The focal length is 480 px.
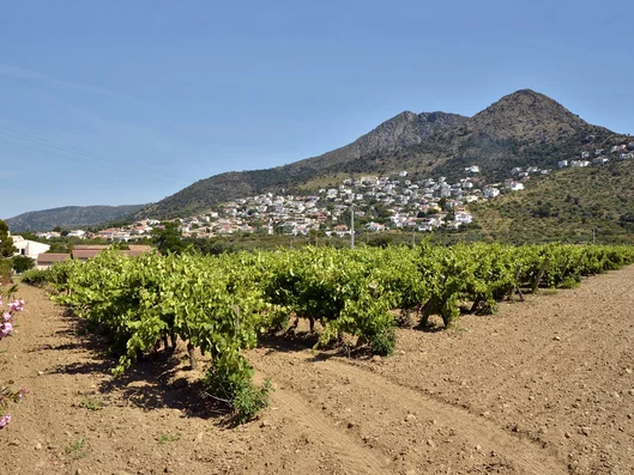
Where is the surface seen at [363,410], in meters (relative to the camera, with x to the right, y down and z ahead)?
(0.56, 2.09, 5.79)

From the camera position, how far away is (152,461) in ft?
14.9

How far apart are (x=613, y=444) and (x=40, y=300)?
19257mm

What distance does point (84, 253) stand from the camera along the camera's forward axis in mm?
46256

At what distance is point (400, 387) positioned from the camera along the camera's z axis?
6.69 metres

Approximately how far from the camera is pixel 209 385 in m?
5.92

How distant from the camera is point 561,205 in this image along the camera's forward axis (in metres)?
67.2

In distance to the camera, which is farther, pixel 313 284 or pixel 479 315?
pixel 479 315

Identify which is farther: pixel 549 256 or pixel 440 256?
pixel 549 256

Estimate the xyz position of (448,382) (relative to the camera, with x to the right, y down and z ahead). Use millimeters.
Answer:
(1845, 2032, 6772)

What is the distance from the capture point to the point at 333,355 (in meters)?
8.43

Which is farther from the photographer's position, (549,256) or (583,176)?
(583,176)

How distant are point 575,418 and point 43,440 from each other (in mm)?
5686

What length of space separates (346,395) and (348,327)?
2.07 meters

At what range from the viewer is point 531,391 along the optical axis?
6.34m

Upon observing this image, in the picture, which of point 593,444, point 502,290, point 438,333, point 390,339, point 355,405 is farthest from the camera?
point 502,290

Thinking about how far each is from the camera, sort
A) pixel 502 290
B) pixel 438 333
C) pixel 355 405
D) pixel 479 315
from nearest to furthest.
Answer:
pixel 355 405 < pixel 438 333 < pixel 479 315 < pixel 502 290

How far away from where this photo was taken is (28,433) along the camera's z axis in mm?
4935

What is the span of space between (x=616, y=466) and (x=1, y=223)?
44.3 metres

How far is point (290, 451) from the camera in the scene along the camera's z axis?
4785 millimetres

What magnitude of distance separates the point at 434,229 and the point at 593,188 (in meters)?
23.3

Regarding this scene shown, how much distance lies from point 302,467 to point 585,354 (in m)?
5.90

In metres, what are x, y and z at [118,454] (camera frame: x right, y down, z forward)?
(-1.92, 2.09, 4.62)
